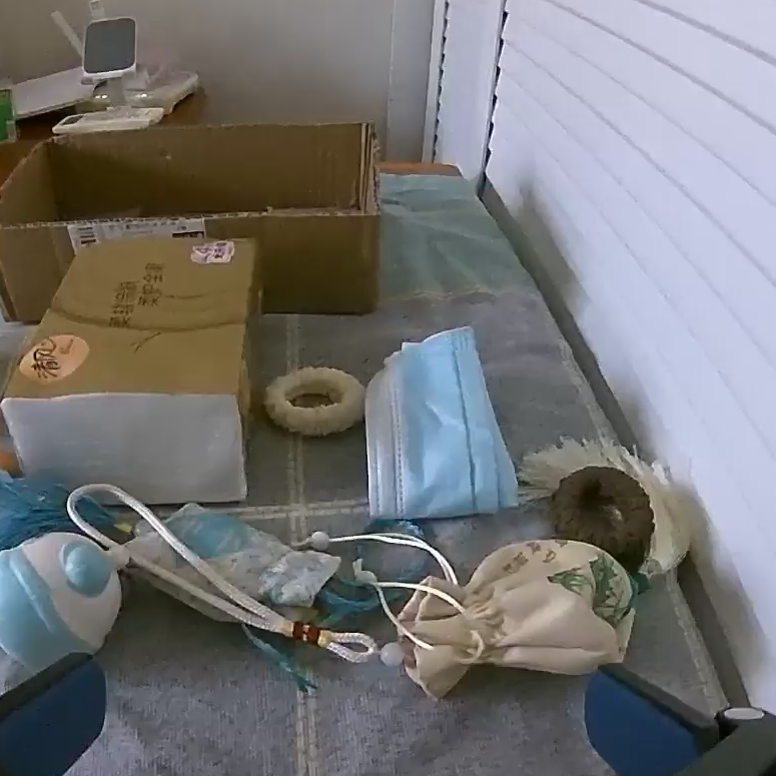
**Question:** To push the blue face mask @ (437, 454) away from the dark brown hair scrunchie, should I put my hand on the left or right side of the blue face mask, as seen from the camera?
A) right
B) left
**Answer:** A) right

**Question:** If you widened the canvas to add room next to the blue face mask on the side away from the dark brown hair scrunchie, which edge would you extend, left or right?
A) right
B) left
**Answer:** B) left

